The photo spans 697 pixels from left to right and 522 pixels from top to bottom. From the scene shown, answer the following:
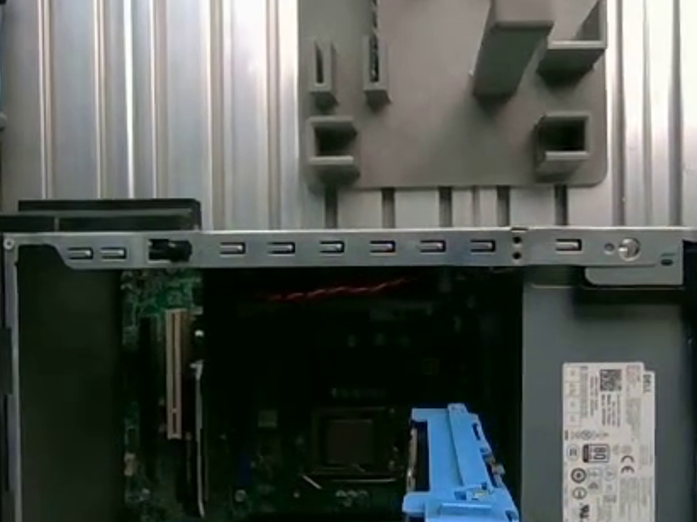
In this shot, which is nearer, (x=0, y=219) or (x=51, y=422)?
(x=0, y=219)

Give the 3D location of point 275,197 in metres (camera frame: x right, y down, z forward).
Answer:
(-0.049, -0.043, 0.476)

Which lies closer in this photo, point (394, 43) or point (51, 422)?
point (51, 422)

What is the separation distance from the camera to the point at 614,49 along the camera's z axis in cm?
45.3

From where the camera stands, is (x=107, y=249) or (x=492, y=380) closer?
(x=107, y=249)

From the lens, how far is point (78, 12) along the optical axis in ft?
1.634

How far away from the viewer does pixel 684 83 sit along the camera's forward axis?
44.6 cm

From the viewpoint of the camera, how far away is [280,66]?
0.479 meters

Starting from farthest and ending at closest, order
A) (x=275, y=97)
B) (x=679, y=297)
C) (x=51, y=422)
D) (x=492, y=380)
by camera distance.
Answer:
(x=275, y=97)
(x=492, y=380)
(x=51, y=422)
(x=679, y=297)

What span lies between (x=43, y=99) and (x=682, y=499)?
0.477 meters

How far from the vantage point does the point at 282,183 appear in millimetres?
475

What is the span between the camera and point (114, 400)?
462 millimetres

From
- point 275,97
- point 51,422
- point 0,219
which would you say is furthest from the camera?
point 275,97

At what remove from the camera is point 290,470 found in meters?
0.450

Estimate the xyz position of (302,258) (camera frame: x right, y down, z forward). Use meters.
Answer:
(-0.019, -0.001, 0.298)

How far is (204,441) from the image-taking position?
1.275ft

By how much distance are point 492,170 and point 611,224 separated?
0.295 feet

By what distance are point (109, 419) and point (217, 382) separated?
0.100m

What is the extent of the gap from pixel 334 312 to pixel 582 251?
20.2cm

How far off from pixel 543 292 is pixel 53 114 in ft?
1.227

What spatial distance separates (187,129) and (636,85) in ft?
1.025

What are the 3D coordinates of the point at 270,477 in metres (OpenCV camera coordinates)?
(-0.052, 0.146, 0.452)

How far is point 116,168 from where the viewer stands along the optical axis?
1.608 ft
